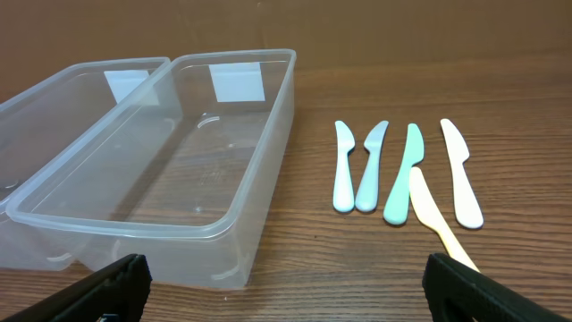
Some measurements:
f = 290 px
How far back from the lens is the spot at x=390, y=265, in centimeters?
25.1 cm.
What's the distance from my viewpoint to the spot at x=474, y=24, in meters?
0.520 m.
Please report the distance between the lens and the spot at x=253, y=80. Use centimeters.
44.4 cm.
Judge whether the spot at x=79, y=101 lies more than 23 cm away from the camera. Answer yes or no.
Yes.
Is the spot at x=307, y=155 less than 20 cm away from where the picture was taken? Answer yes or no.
No.
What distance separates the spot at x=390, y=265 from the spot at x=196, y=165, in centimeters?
26.7 cm.
